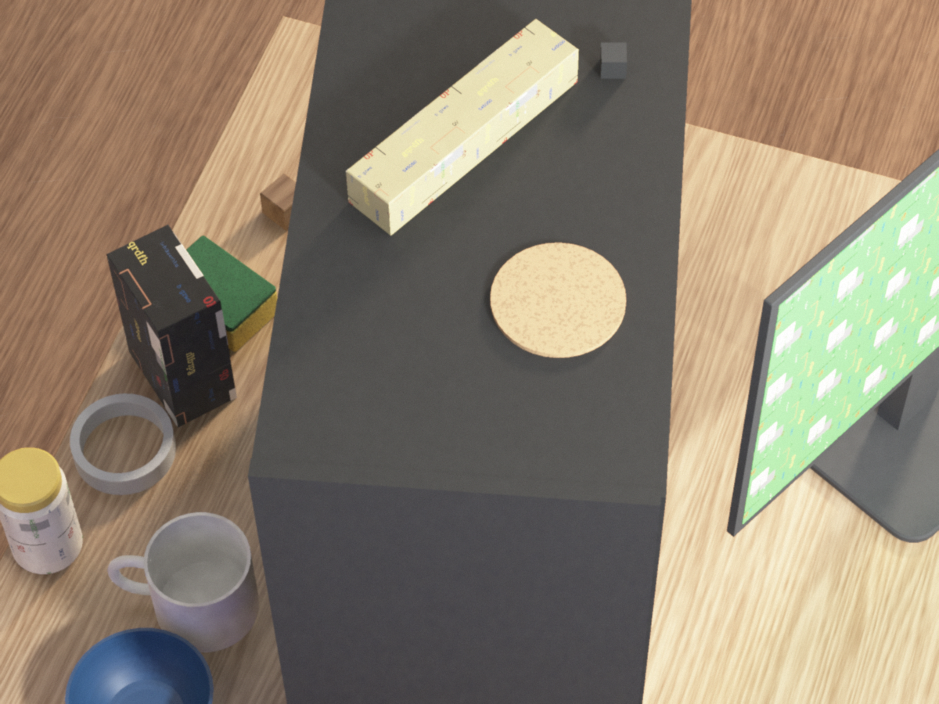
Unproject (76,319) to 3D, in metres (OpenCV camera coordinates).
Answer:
(-0.541, -0.045, 3.333)

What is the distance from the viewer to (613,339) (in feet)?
5.413

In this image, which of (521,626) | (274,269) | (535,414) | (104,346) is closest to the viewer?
(535,414)

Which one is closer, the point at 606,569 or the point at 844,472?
the point at 606,569

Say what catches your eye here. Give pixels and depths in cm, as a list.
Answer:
- block (278, 200): 232.4 cm
- jar (37, 511): 205.4 cm

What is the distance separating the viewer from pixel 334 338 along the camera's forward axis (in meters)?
1.653

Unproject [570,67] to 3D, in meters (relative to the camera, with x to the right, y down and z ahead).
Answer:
(0.073, -0.205, 1.751)

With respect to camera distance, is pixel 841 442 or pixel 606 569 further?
pixel 841 442

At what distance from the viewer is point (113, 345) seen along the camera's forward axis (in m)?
2.274

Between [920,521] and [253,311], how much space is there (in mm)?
637

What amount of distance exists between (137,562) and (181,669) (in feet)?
0.326

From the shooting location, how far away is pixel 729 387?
224.1 cm

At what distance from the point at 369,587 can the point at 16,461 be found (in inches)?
18.81

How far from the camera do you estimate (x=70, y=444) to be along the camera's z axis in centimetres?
218.7

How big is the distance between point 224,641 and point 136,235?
1.406m

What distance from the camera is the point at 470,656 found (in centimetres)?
178.8

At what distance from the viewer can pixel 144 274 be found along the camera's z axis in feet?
6.967

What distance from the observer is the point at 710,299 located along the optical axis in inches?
90.37
